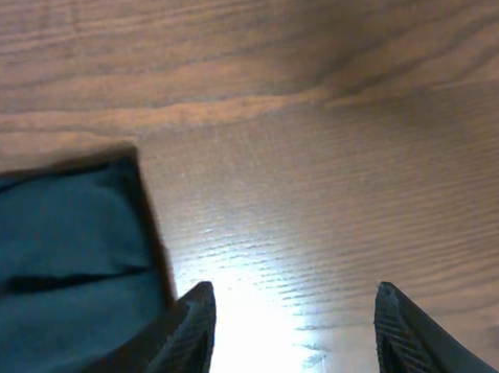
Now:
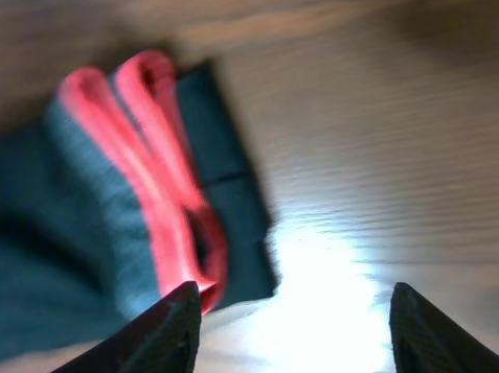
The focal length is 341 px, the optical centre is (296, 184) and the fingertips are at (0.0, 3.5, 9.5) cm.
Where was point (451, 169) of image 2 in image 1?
[356, 239]
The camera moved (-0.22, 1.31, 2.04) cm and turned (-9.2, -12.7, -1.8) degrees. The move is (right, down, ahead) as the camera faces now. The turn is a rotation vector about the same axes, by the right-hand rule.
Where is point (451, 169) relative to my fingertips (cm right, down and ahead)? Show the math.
Match in image 1: (356, 239)
Lens distortion: small
With the camera's turn undone = (356, 239) rotated by (9.2, 12.7, 1.8) degrees = (436, 189)
Shift in y = 189 - 169 = 20 px
Pixels from centre = 189 - 184 = 5 px
Depth = (focal length · move down - pixels from centre · move ahead) / shift = (341 · 1.31 - 5 · 2.04) / 20 = (446.71 - 10.2) / 20 = 436.51 / 20 = 21.8 cm
Right of the camera ≈ 10.1 cm
Down from the camera ≈ -0.9 cm
Offset = (right, down, depth) - fingertips = (10.1, -0.9, 21.8) - (0.0, 3.5, 9.5) = (10.1, -4.4, 12.3) cm
Between the fingers? no
